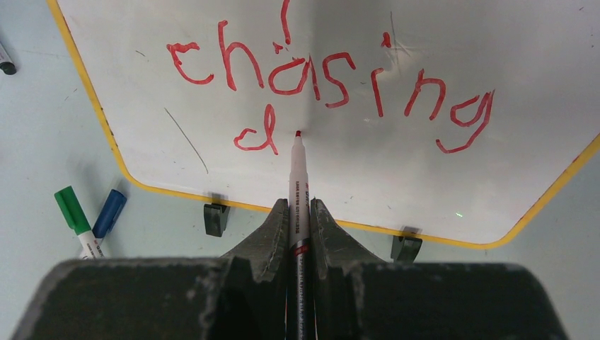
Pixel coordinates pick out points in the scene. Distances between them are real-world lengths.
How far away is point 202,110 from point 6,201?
0.780 feet

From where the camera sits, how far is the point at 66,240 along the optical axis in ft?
0.900

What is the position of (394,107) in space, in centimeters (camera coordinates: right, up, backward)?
(5.4, 3.7, -17.8)

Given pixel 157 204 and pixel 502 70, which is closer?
pixel 502 70

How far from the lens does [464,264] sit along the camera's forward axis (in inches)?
1.37

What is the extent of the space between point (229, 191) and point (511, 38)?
0.205m

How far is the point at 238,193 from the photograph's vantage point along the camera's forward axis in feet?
0.808

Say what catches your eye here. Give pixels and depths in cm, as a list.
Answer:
- red marker [298, 184]: 14.5 cm

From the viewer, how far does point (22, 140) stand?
286 mm

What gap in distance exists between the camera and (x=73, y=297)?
32 millimetres

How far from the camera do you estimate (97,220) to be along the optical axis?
26.5 centimetres

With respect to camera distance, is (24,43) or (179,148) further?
(24,43)

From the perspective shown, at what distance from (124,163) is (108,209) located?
0.058 meters

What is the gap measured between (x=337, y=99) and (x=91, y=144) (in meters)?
0.242

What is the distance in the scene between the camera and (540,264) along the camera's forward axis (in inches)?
10.07

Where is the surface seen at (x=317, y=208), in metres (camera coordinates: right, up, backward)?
(0.006, -0.015, -0.124)

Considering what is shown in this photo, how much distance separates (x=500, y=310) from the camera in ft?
0.103

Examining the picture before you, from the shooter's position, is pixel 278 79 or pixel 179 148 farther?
pixel 179 148
